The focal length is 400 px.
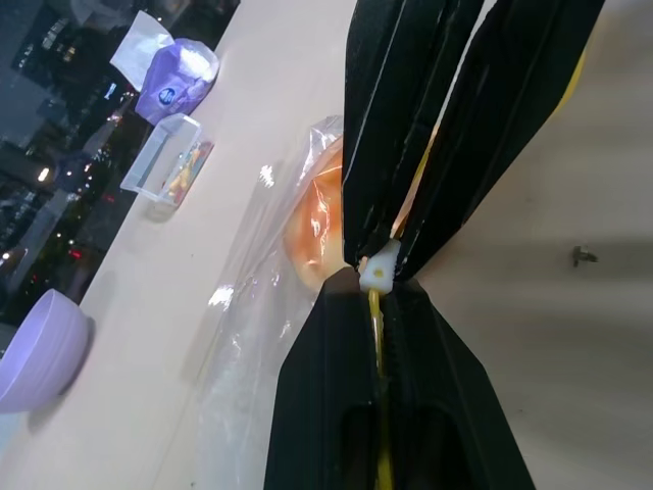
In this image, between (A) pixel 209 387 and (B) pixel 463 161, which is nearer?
(B) pixel 463 161

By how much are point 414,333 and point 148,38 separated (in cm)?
64.3

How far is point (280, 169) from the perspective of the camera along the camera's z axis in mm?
307

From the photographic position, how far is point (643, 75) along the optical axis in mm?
146

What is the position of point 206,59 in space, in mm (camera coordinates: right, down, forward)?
(-173, -276, 578)

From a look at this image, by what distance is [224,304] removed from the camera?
275mm

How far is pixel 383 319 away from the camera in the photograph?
0.075 metres

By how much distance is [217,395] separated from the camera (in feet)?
0.774

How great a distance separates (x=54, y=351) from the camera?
1.287ft

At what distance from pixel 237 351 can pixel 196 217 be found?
197mm

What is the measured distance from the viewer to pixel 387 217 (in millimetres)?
79

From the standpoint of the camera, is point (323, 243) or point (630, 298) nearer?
point (630, 298)

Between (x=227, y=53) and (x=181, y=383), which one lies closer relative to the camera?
(x=181, y=383)

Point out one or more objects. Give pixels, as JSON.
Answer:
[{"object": "clear plastic bag", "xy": [254, 336]}]

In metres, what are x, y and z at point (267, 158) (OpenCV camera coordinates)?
(-0.048, -0.075, 0.333)

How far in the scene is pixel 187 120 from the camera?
0.445 meters

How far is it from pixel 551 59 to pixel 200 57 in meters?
0.608

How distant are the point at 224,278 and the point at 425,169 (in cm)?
23.9
